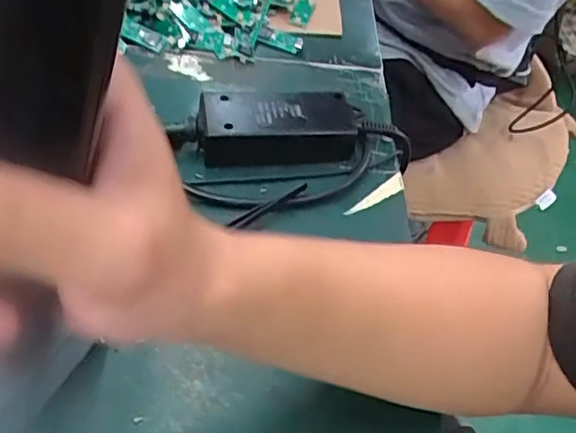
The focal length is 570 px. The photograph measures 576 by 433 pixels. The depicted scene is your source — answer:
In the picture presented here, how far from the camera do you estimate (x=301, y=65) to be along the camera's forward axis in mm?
537

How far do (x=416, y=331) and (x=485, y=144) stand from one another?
65.5 cm

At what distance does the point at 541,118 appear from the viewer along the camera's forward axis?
0.934 m

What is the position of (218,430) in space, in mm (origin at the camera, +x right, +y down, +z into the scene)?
(-36, 112, 301)

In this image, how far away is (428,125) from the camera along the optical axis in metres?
0.806

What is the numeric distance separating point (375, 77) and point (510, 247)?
1.872 feet

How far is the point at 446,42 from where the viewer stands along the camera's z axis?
28.44 inches

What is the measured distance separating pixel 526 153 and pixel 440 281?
2.267ft

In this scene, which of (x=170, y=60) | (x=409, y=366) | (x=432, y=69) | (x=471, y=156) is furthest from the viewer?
(x=471, y=156)

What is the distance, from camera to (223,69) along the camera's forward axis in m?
0.518

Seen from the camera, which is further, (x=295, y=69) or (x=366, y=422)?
(x=295, y=69)

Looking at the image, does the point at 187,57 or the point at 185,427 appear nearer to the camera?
the point at 185,427

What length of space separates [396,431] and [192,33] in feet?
1.304

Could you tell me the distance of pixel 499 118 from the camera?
3.127 ft

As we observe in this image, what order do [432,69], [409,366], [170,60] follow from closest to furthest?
[409,366] < [170,60] < [432,69]

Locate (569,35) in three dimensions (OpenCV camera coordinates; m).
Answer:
(0.914, -0.586, 1.856)

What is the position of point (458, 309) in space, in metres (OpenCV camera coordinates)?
(0.085, 0.046, 0.284)

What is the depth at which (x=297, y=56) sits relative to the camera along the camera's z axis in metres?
0.543

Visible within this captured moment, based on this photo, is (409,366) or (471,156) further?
(471,156)

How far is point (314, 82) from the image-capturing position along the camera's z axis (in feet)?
1.714

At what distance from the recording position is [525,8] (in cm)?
61.4

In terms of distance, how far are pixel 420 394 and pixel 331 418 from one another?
0.168 ft

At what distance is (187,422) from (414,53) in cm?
59.0
